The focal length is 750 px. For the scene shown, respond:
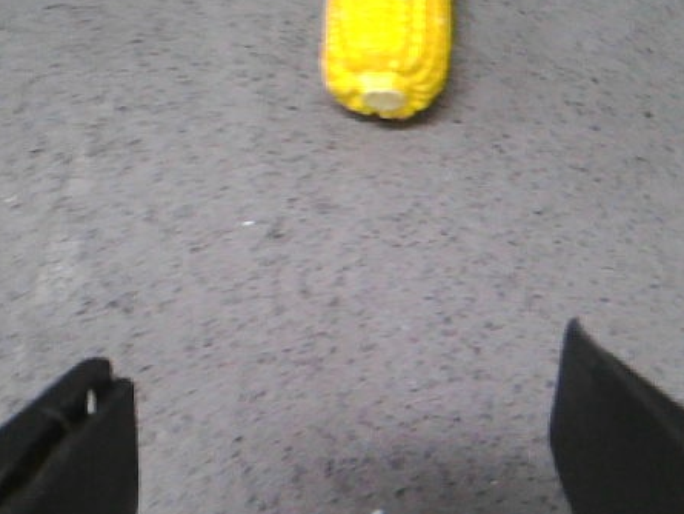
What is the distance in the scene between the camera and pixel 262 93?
0.321 metres

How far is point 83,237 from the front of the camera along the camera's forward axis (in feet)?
0.935

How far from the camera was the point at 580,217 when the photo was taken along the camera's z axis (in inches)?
11.94

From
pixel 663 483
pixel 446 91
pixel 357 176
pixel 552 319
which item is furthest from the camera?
pixel 446 91

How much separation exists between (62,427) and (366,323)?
0.189 metres

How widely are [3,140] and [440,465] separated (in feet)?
0.684

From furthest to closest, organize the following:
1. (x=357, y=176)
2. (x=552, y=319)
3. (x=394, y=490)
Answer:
(x=357, y=176) → (x=552, y=319) → (x=394, y=490)

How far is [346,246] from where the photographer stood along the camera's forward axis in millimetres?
290

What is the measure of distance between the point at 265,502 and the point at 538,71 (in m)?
0.215

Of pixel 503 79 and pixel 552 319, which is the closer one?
pixel 552 319

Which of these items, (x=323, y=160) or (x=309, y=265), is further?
(x=323, y=160)

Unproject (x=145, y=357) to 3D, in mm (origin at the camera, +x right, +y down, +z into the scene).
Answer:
(-69, 35, 266)

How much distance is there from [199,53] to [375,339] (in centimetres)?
15.1

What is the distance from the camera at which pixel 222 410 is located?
0.260 meters

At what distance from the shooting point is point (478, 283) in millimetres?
287

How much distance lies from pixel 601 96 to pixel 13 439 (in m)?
0.301

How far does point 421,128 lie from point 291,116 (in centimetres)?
5.6

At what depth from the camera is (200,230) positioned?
0.950 feet

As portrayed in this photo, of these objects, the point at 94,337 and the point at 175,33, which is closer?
the point at 94,337

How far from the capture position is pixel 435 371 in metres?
0.271

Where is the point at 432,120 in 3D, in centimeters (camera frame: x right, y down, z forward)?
(3.9, -5.8, 32.0)

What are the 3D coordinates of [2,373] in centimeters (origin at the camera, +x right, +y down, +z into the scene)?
(-11.6, 3.9, 26.1)

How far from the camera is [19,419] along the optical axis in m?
0.094
